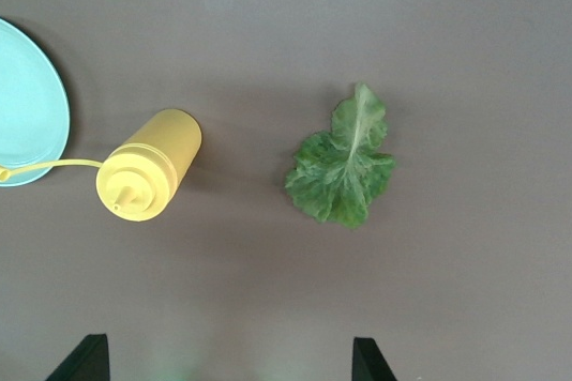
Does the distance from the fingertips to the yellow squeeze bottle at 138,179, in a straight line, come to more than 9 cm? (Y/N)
Y
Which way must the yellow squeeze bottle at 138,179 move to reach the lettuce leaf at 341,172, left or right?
right
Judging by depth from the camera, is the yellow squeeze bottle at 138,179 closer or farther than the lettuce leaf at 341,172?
closer
